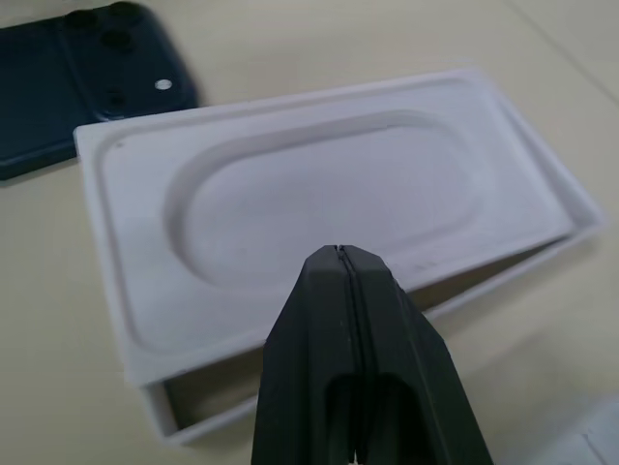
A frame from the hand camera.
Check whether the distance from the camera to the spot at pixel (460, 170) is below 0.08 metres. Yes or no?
no

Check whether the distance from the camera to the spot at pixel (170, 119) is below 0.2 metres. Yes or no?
yes

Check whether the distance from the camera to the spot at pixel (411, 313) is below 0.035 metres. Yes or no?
no

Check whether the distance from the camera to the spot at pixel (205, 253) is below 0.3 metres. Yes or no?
yes

